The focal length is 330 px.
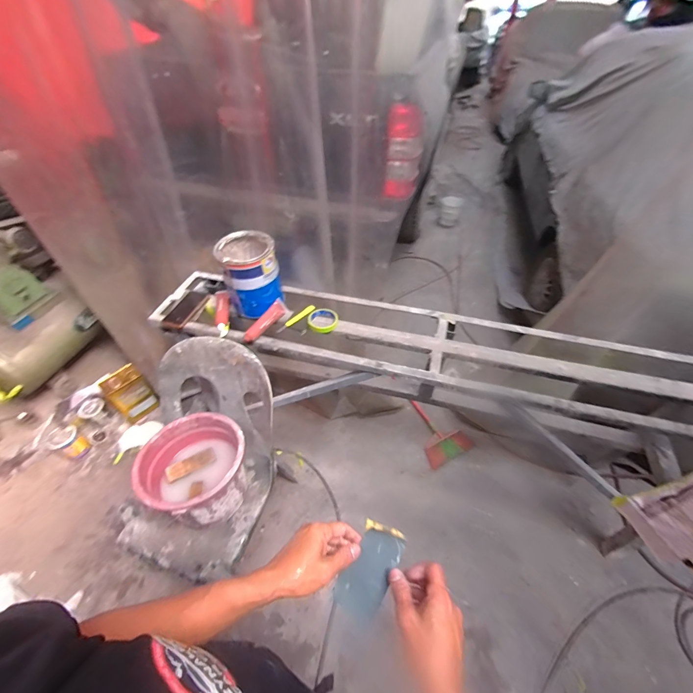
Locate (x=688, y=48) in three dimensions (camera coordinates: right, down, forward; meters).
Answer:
(1.530, -1.333, 1.488)

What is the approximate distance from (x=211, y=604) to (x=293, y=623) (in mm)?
1077

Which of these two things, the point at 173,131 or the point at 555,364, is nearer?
the point at 555,364

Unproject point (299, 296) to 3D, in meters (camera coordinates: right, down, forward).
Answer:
(-0.165, -0.173, 1.159)

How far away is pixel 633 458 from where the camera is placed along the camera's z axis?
1334mm

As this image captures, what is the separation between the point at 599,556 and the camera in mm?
1307

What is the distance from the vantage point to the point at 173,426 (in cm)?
101.4

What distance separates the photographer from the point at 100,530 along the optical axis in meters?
1.446

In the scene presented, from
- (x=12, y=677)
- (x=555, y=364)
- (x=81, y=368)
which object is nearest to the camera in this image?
(x=12, y=677)

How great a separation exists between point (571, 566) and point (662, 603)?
302 mm

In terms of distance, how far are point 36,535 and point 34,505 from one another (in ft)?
0.552

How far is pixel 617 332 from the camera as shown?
99.2 cm

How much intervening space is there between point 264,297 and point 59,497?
141.6 cm

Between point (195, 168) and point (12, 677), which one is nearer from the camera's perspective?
point (12, 677)

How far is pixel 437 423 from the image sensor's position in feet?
5.857

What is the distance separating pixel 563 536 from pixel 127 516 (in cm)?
163.1

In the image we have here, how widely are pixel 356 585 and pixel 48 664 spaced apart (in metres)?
0.364

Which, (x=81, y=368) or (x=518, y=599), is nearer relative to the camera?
(x=518, y=599)

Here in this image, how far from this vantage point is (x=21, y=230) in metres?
1.776

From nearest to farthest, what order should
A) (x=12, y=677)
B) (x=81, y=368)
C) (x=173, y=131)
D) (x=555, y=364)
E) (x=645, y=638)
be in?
(x=12, y=677)
(x=555, y=364)
(x=173, y=131)
(x=645, y=638)
(x=81, y=368)

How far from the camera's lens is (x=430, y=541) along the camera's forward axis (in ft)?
4.537

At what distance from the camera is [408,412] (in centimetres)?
177.4

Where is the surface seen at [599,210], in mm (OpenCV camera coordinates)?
(1156, -621, 1520)
